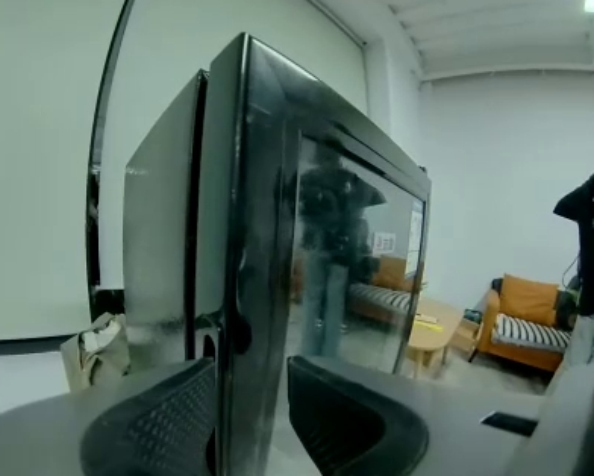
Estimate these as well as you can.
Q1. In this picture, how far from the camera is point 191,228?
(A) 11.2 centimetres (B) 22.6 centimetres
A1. A

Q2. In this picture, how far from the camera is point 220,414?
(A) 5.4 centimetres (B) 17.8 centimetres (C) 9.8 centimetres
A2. C

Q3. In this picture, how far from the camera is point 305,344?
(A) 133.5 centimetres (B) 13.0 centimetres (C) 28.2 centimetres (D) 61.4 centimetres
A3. B

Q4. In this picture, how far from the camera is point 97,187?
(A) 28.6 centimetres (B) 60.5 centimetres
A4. B

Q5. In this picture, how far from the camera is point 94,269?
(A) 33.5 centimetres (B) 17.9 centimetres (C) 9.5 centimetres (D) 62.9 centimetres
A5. D

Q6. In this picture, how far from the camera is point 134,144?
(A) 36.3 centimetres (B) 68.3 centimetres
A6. B

